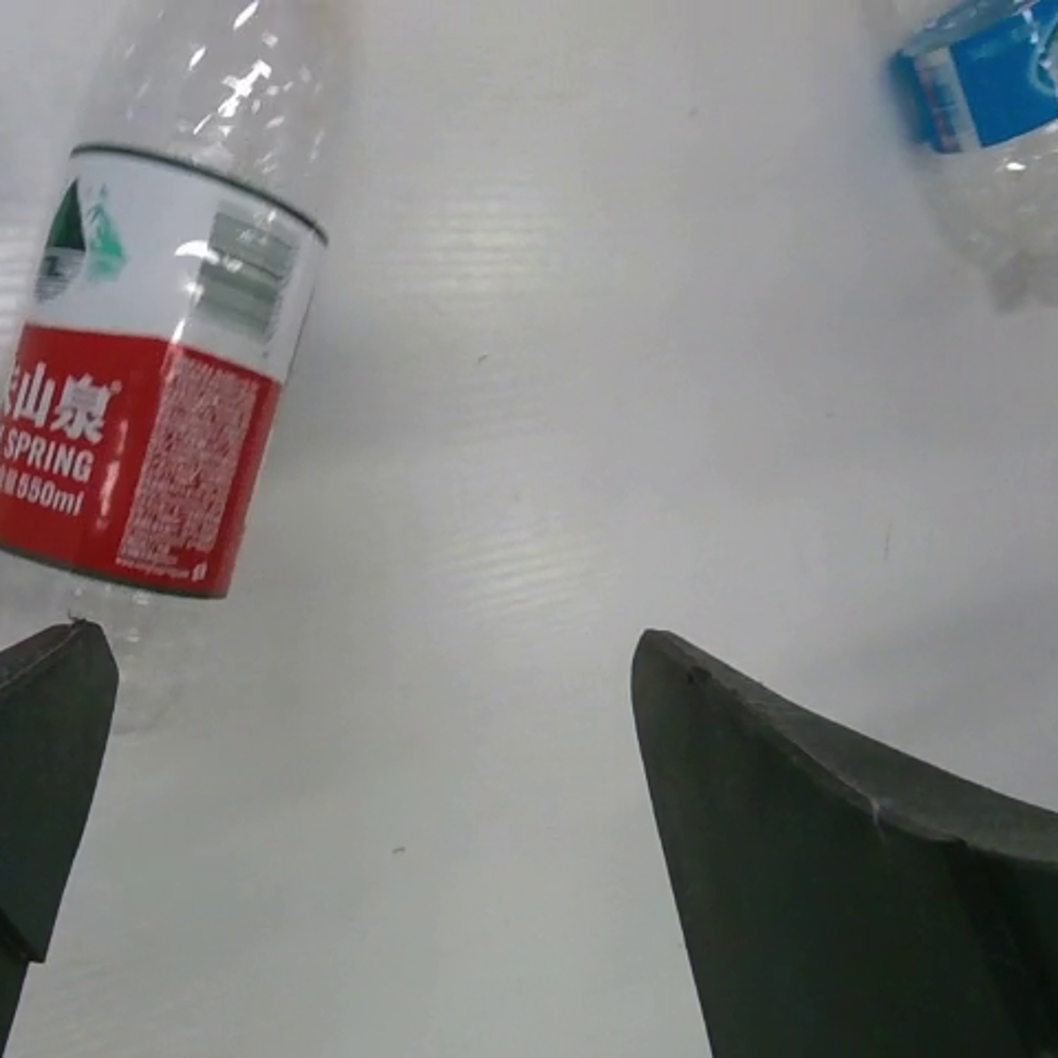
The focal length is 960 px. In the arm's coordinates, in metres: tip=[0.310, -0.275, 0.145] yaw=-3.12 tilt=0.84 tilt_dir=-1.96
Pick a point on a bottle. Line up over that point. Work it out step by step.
Bottle: pixel (1012, 65)
Spot straight below the gripper: (239, 567)
Offset right in the image ≈ 0.267 m
Offset up in the image ≈ 0.152 m
Image right, in the arm's axes = (cos(yaw), sin(yaw)) = (cos(-3.12), sin(-3.12)) = (-1.000, -0.022)
Image up, in the arm's axes = (-sin(yaw), cos(yaw)) = (0.022, -1.000)
Move = offset right × image right + offset up × image up = 0.267 × (-1.000, -0.022) + 0.152 × (0.022, -1.000) = (-0.264, -0.158) m
New position = tip + move = (0.310, -0.275) + (-0.264, -0.158) = (0.046, -0.433) m
Distance to move = √((-0.264)² + (-0.158)²) = 0.308 m
Lined up before the move (within 0.02 m)? 0.308 ≥ 0.02, so no
